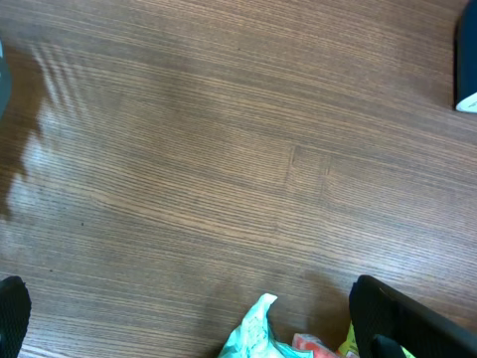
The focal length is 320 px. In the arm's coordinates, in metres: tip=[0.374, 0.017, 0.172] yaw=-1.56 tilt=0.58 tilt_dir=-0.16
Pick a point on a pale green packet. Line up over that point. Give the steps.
Pale green packet: at (251, 342)
Where the gripper would land: (167, 244)
Error right in the picture ≈ 0.066 m
Error up in the picture ≈ -0.074 m
Picture right, in the arm's axes = (cos(yaw), sin(yaw)) = (cos(-1.56), sin(-1.56)) = (0.011, -1.000)
Picture up, in the arm's axes = (-sin(yaw), cos(yaw)) = (1.000, 0.011)
Move = error right × picture right + error up × picture up = 0.066 × (0.011, -1.000) + (-0.074) × (1.000, 0.011) = (-0.073, -0.067) m
Goal = tip + move = (0.374, 0.017) + (-0.073, -0.067) = (0.301, -0.050) m
Length of the move = √((-0.073)² + (-0.067)²) = 0.099 m
Lined up already (within 0.02 m)? 0.099 ≥ 0.02, so no
